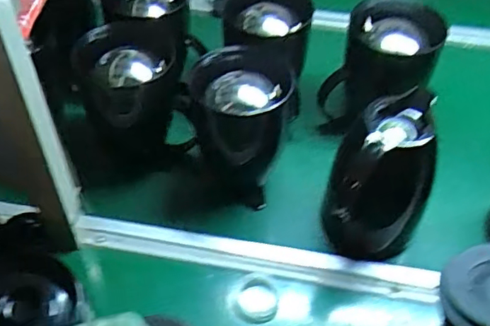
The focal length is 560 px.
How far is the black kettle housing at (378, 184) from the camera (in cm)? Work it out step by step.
Opposite edges: (416, 86), (370, 260)
Physical size ≈ 21.7 cm
Size in pixels = √((416 − 370)² + (260 − 86)²) = 180 px
Distance from the camera = focal length × physical size / size in pixels = 560 × 21.7 / 180 = 67.5 cm
